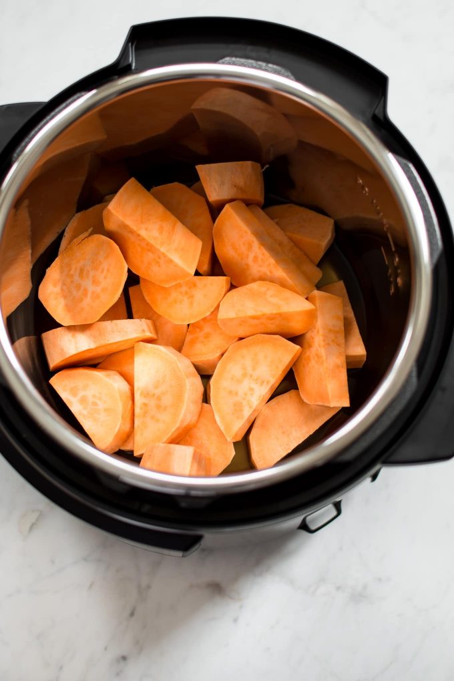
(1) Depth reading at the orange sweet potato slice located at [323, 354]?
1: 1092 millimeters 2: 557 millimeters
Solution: 2
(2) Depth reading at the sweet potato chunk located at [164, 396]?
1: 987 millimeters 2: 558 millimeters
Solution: 2
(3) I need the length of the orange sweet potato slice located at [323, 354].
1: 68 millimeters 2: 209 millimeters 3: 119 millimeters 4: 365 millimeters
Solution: 1
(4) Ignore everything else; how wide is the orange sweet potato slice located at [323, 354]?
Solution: 27 millimeters
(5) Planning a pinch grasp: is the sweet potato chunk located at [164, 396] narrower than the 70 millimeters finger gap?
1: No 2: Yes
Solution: 2
